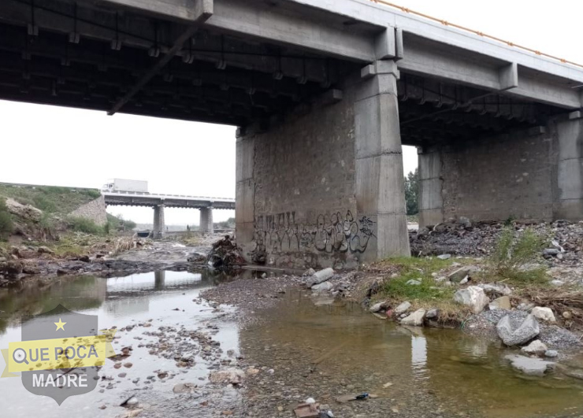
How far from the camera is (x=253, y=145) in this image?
1933 cm

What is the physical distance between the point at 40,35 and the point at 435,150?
20.6 m

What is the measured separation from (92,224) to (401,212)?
3785cm

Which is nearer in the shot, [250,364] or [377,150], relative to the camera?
[250,364]

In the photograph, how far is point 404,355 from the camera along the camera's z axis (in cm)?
511

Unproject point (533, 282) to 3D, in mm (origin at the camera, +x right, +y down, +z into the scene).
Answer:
(4027, 1218, 7051)

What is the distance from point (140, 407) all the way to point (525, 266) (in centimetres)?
694

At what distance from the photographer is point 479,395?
381cm

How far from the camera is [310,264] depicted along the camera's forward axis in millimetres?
15227

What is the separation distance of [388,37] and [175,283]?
32.8 feet

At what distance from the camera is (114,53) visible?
40.7 ft

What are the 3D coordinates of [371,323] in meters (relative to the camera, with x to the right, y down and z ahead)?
(1.32, 1.88, 6.98)

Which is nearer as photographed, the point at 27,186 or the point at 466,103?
the point at 466,103

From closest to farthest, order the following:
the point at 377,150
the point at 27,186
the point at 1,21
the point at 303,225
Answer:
1. the point at 1,21
2. the point at 377,150
3. the point at 303,225
4. the point at 27,186

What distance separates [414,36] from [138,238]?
28.2 m

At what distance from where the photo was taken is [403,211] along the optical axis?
12.3 metres

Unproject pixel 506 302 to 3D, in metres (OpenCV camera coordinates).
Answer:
(3.27, 1.43, 6.46)

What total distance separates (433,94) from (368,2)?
5352 mm

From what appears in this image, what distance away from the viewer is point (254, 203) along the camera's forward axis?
19234 millimetres

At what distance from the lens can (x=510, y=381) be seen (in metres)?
4.13

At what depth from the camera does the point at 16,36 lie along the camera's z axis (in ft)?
36.7

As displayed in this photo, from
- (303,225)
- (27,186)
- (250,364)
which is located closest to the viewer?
(250,364)

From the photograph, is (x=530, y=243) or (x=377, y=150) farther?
(x=377, y=150)
